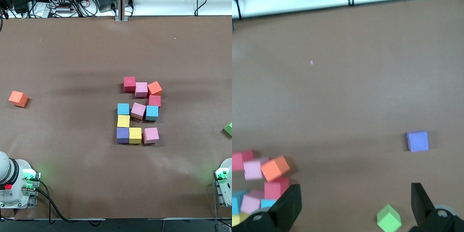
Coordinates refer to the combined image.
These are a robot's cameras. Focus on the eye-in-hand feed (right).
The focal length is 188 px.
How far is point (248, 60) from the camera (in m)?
0.706
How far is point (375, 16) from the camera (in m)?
0.670
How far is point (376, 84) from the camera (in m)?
0.679
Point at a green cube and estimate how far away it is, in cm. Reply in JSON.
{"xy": [389, 218], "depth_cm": 63.4}
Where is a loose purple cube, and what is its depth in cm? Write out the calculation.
Pixel: (417, 140)
Edges: (407, 142), (428, 140)
Size in the image = sqrt((428 - 407)^2 + (142 - 140)^2) = 21 px
Physical size: about 6.8 cm
Distance = focal length * physical size / size in the image = 188 * 6.8 / 21 = 60.9 cm
